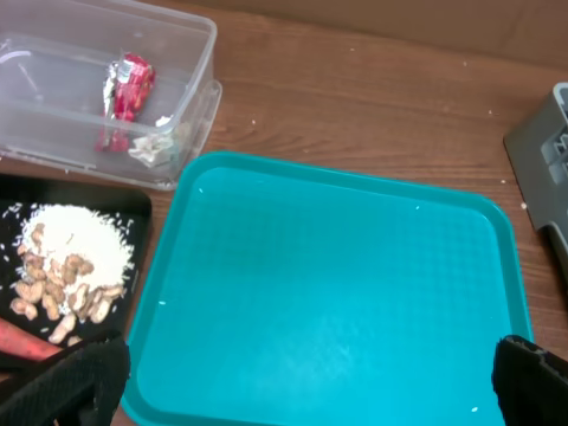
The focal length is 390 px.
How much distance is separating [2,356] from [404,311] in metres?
0.386

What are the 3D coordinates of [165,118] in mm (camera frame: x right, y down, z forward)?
(-149, -119, 498)

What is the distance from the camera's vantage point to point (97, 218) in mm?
432

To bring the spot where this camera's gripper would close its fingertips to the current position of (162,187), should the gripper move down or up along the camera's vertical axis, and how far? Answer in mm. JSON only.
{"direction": "up", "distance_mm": 64}

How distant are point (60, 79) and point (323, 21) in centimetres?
40.6

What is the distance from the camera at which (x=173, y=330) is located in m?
0.385

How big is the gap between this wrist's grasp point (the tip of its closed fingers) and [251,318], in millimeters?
314

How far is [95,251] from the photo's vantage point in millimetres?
411

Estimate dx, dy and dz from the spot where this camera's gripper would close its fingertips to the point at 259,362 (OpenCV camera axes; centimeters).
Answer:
(-2.9, 11.2, 28.2)

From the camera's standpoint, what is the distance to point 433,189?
0.483m

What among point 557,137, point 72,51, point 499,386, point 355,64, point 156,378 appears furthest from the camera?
point 355,64

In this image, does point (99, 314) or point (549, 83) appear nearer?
point (99, 314)

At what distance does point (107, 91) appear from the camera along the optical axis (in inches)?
18.76

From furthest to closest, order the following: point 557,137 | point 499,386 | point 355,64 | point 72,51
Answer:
point 355,64 → point 72,51 → point 557,137 → point 499,386

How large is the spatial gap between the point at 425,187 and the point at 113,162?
1.231 ft

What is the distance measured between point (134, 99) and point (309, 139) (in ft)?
0.731

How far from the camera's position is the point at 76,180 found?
0.459 m

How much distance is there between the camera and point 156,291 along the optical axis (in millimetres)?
399

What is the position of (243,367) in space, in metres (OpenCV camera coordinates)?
(-0.039, 0.149, 0.374)

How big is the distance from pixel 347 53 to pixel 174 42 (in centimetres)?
27.6

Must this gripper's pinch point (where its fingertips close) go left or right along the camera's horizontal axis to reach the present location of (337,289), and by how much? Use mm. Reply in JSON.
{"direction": "right", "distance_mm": 54}

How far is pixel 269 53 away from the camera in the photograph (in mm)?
598

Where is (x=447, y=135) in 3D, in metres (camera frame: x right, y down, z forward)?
(0.242, -0.115, 0.550)

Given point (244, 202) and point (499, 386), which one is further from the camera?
point (244, 202)

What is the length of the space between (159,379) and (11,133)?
12.29 inches

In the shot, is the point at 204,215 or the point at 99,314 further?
the point at 204,215

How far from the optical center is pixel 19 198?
0.433m
